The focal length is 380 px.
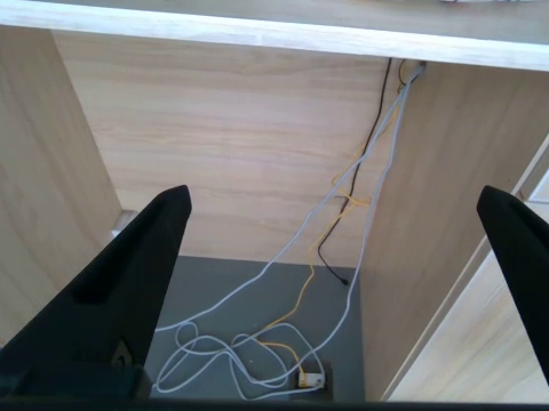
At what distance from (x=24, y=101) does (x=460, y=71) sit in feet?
2.622

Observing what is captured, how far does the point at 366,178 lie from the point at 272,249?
424 mm

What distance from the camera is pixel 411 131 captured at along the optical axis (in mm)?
773

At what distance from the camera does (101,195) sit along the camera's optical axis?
108.5 cm

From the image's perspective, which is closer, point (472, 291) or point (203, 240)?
point (472, 291)

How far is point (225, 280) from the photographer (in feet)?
4.179

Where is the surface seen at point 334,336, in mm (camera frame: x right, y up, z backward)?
(181, -392, -1134)

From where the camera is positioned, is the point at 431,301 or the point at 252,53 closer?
the point at 431,301

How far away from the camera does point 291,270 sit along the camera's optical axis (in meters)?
1.284

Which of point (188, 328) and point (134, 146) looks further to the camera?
point (188, 328)

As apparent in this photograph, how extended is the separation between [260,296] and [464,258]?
0.834m

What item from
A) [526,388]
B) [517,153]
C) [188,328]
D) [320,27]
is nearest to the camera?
[320,27]

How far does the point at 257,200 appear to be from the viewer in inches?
44.01

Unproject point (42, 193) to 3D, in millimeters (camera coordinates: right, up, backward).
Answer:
(-485, 24, -869)

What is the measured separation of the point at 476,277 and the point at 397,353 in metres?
0.367

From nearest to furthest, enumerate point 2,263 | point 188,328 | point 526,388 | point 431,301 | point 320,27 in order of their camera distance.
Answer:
point 320,27, point 431,301, point 526,388, point 2,263, point 188,328

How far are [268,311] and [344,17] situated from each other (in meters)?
1.041

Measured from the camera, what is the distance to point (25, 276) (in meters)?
0.848

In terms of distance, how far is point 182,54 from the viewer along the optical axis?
85.1cm

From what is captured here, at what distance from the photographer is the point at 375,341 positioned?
0.951 m

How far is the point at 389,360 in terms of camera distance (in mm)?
812

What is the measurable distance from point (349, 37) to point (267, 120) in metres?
0.686

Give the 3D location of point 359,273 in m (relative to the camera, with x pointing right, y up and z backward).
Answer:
(0.283, -0.226, -1.248)
